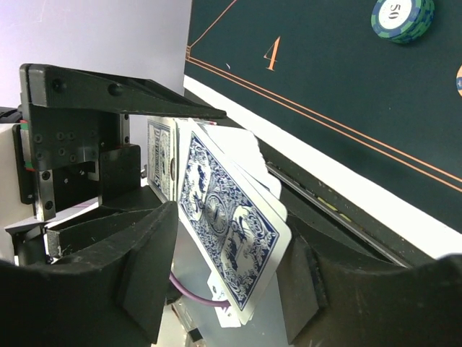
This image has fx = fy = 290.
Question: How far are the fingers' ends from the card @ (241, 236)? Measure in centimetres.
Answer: around 3 cm

